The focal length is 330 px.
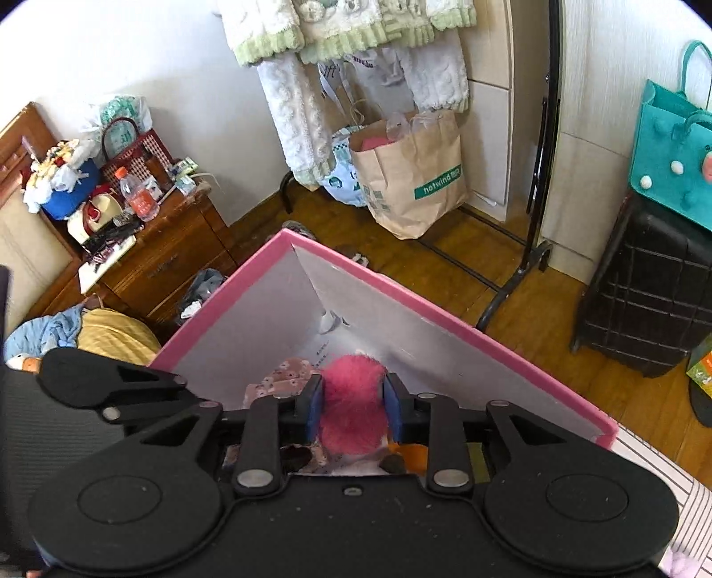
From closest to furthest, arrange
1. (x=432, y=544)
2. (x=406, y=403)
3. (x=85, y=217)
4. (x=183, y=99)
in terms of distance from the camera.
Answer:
(x=432, y=544)
(x=406, y=403)
(x=85, y=217)
(x=183, y=99)

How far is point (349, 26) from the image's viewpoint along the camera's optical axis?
0.47 metres

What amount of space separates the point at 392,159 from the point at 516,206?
59.9cm

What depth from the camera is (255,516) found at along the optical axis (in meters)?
0.05

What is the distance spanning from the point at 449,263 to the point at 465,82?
59.9 centimetres

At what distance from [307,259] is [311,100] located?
59.4cm

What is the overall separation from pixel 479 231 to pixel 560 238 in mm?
334

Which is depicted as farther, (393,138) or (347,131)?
(347,131)

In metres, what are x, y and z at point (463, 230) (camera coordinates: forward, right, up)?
(1.149, 0.408, 0.292)

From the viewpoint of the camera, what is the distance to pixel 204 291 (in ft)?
2.83

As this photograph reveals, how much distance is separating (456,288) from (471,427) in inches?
39.17

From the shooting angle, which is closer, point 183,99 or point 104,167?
point 104,167

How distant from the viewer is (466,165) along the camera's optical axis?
1037 mm

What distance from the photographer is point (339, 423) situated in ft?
0.45

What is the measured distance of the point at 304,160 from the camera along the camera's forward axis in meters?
0.72

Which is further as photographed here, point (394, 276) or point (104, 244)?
point (394, 276)

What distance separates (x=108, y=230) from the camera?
0.74 metres

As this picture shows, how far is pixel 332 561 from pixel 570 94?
864 millimetres

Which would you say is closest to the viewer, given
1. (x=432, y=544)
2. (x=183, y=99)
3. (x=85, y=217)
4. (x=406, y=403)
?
(x=432, y=544)

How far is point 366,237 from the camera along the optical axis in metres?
1.24

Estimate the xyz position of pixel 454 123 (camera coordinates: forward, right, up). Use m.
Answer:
(0.816, 0.293, 0.536)

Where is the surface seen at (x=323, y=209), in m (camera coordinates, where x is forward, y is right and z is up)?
(1.386, -0.123, 0.433)

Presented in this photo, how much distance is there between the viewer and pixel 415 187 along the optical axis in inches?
33.68
